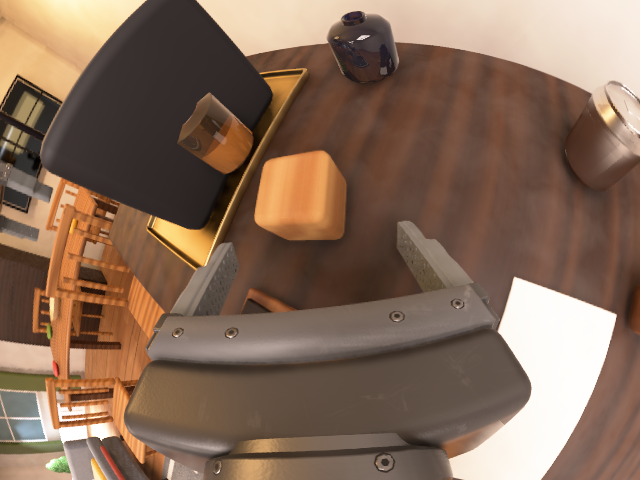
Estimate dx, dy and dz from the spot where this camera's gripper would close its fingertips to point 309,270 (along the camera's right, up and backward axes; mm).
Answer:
(-7, -24, -59)

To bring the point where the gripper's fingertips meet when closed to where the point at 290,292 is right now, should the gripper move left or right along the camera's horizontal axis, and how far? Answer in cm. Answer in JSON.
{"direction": "left", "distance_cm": 2.4}

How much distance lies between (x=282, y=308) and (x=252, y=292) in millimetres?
37

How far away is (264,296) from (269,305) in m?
0.01

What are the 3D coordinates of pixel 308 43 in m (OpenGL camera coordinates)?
(-0.047, 0.799, -0.788)

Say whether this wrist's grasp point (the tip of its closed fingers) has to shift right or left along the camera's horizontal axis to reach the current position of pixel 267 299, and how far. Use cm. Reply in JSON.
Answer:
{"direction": "left", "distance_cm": 4.5}

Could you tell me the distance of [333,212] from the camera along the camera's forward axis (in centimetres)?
18.7

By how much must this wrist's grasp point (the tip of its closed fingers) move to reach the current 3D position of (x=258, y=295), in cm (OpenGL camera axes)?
(-5.5, -4.9, -6.2)

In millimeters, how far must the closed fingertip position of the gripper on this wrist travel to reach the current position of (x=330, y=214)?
29

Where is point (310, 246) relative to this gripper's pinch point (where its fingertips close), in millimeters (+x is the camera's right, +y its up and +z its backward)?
(-6, -3, -65)

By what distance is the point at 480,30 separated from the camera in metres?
0.43

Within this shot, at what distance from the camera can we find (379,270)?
199 millimetres

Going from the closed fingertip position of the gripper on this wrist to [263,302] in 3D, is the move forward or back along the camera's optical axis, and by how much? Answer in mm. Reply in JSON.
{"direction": "forward", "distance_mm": 58}

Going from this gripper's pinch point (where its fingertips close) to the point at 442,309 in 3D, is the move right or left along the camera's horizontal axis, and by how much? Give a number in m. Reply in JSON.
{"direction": "right", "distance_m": 0.040}

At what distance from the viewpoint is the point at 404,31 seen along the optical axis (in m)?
0.58

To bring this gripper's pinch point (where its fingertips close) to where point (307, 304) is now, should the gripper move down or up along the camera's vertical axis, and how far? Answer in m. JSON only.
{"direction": "down", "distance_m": 0.054}

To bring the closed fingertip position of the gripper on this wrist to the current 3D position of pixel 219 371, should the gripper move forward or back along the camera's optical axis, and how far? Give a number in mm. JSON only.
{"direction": "back", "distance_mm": 108}

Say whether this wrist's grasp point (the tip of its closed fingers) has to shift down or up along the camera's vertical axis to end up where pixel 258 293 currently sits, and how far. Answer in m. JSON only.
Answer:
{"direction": "down", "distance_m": 0.047}

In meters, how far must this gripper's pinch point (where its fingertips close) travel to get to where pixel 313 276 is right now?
0.06
